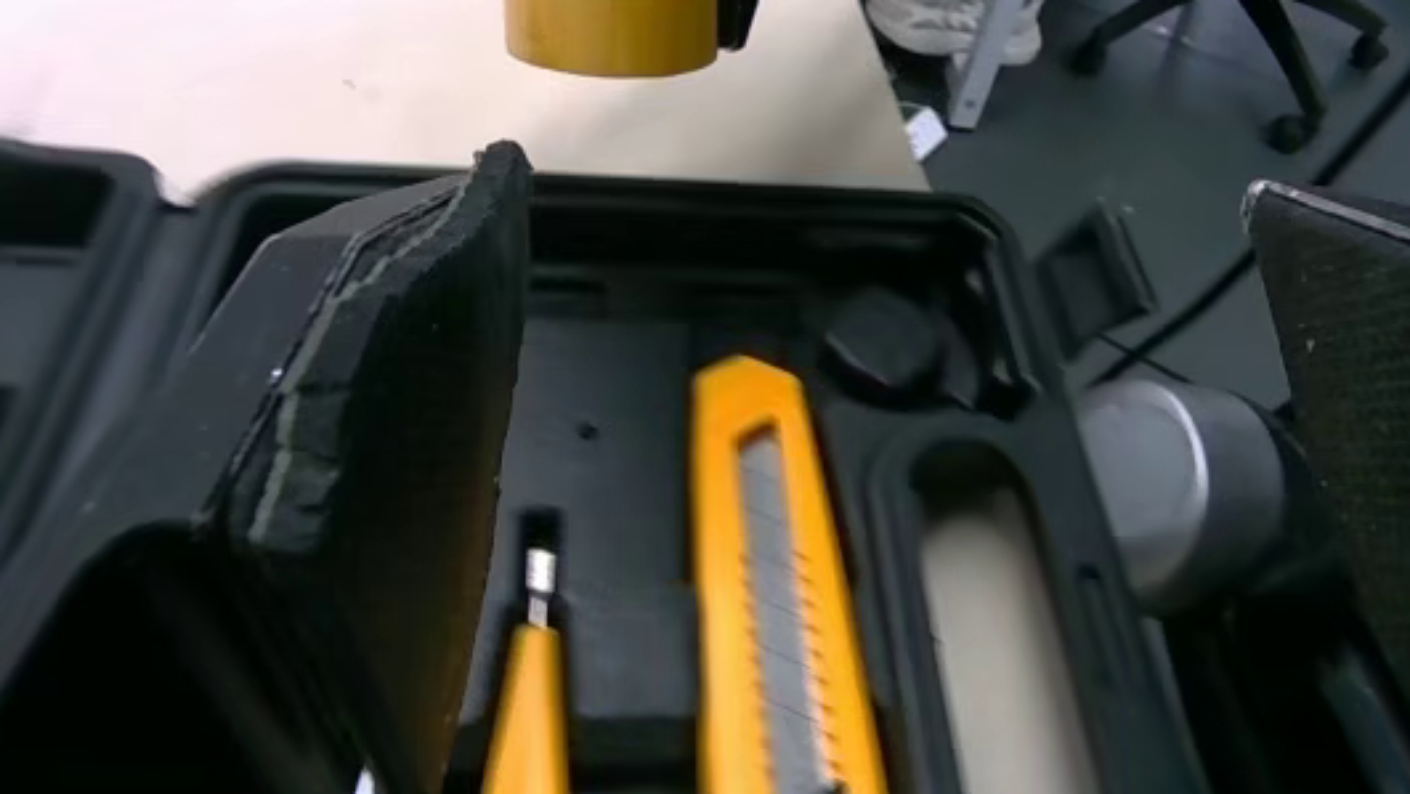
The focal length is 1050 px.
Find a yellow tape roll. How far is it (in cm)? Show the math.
Pixel: (577, 17)
Endpoints: (505, 11), (715, 11)
Size in the image = 715 - 505 = 210 px
Physical size ≈ 4.7 cm
Distance from the camera = focal length · physical size / size in the image = 1050 · 4.7 / 210 = 23.5 cm
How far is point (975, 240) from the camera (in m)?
0.262
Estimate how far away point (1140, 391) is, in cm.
40.9
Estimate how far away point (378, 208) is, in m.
0.077
